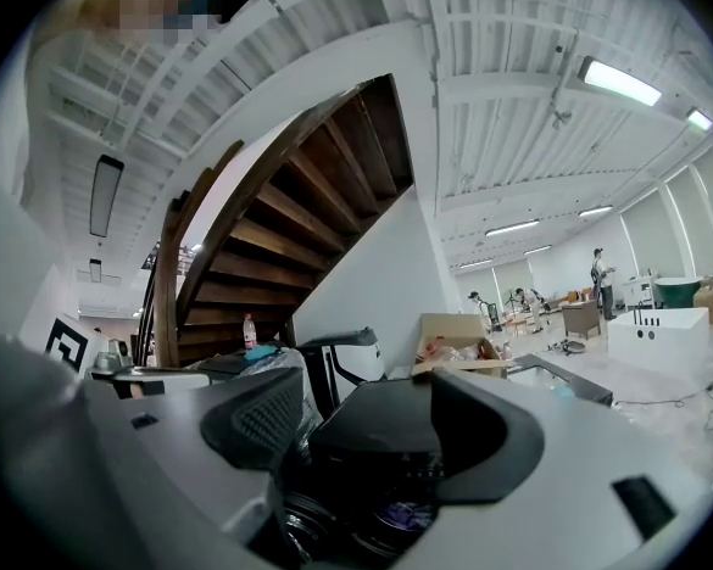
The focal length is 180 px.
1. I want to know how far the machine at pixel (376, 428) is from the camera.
Approx. 48.7 centimeters
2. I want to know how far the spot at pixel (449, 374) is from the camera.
Approx. 7.8 centimeters
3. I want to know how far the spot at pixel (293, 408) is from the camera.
Approx. 8.0 centimeters
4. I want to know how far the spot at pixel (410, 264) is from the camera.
Approx. 177.7 centimeters
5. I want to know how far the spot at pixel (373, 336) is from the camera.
Approx. 154.9 centimeters
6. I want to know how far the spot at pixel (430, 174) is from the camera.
Approx. 146.6 centimeters
